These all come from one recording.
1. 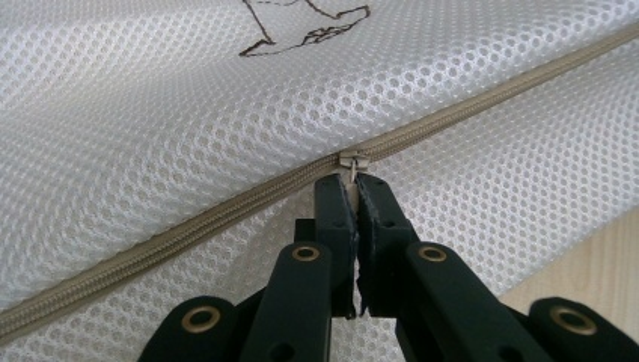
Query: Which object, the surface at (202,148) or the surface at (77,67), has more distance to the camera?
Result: surface at (77,67)
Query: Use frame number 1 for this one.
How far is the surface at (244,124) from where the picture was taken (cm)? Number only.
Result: 8.9
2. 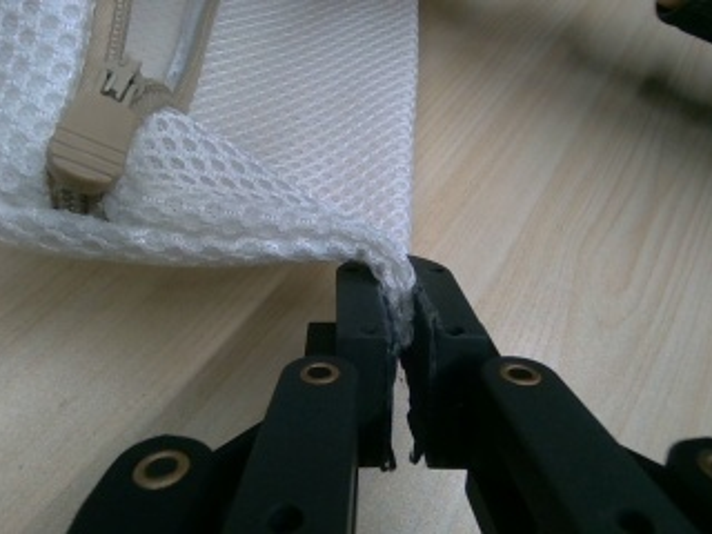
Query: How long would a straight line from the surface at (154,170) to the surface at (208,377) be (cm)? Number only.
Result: 4.9
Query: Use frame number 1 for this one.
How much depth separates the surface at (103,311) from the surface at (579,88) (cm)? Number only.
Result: 3.5
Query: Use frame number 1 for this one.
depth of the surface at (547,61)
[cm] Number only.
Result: 10.7
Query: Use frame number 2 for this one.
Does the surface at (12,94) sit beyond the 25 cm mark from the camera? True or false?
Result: false
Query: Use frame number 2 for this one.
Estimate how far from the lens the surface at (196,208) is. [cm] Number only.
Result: 10.0
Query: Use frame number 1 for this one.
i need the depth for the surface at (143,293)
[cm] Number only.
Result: 9.1
